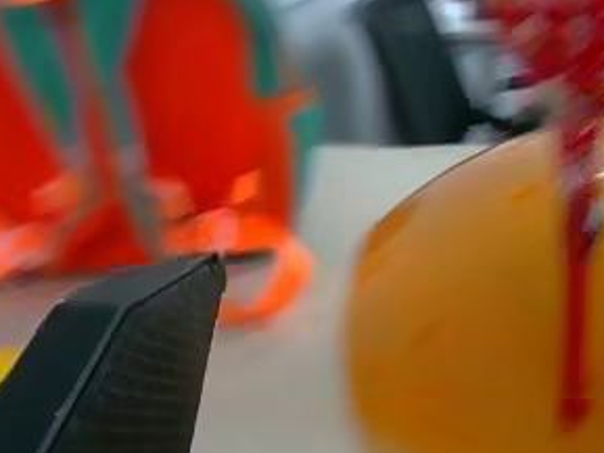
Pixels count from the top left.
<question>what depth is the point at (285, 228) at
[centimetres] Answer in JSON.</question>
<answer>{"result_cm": 63.6}</answer>
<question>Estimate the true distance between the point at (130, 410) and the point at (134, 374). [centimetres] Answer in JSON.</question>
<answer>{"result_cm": 0.3}</answer>
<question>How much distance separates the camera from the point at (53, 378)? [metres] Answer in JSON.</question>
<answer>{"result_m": 0.070}</answer>
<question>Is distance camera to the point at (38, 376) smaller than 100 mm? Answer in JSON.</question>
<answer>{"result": true}</answer>
